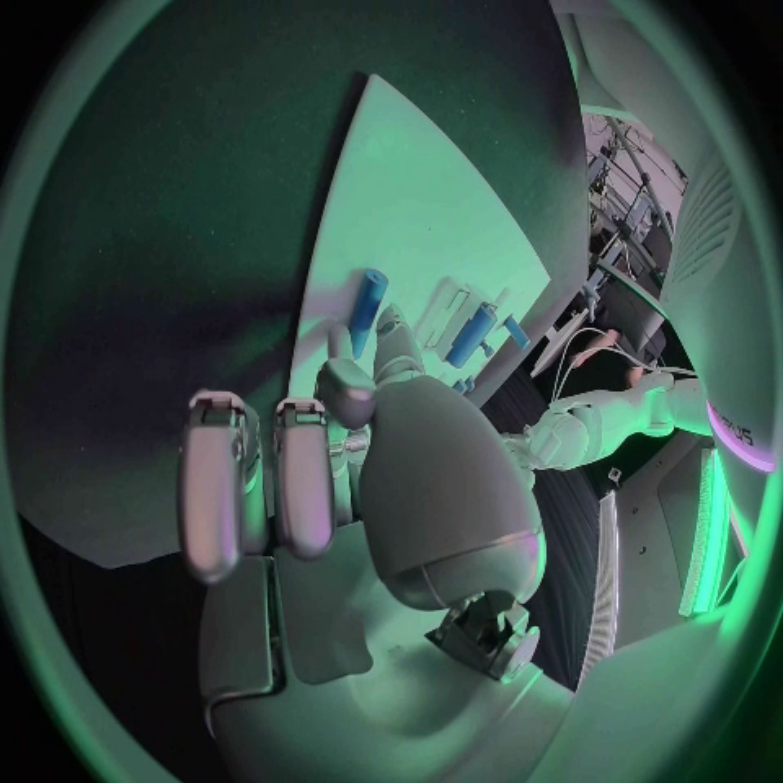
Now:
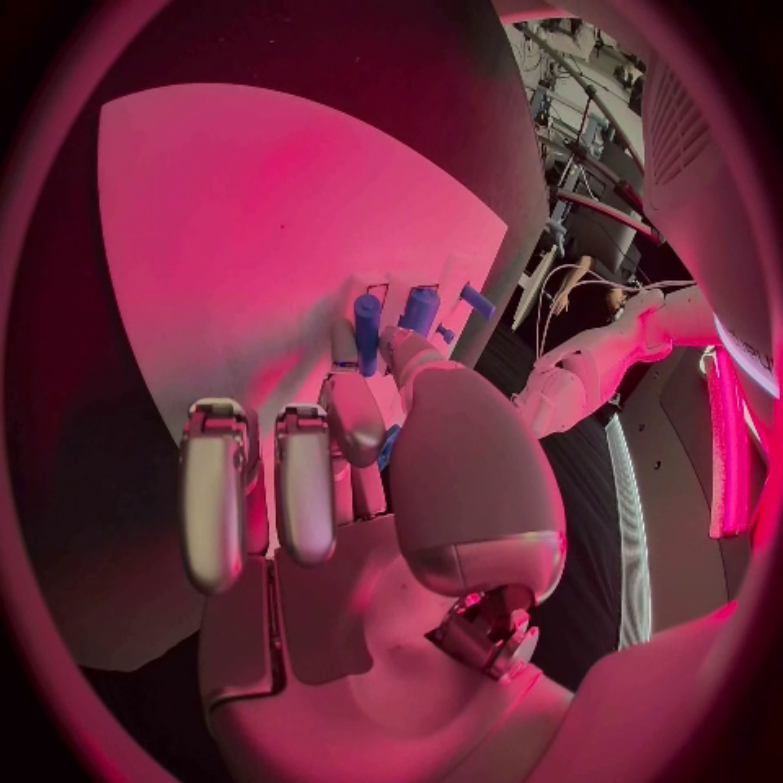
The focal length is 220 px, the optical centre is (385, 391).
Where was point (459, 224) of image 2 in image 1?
[517, 266]
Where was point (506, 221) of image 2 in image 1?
[549, 272]
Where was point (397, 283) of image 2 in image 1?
[474, 293]
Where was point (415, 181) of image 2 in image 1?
[501, 227]
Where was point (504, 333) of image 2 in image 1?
[522, 378]
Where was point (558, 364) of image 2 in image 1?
[570, 411]
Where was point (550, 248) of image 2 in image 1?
[581, 310]
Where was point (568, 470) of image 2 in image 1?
[556, 527]
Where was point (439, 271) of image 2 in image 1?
[495, 296]
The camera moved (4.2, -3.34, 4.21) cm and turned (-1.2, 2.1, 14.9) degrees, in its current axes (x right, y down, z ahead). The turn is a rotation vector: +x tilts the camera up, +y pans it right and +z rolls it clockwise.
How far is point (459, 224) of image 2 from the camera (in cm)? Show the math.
Match in image 1: (517, 266)
Lens distortion: too large to triangulate
Estimated depth ≈ 16.6 cm
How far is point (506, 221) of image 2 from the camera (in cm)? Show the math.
Match in image 1: (549, 272)
Lens distortion: too large to triangulate
Estimated depth ≈ 24.7 cm
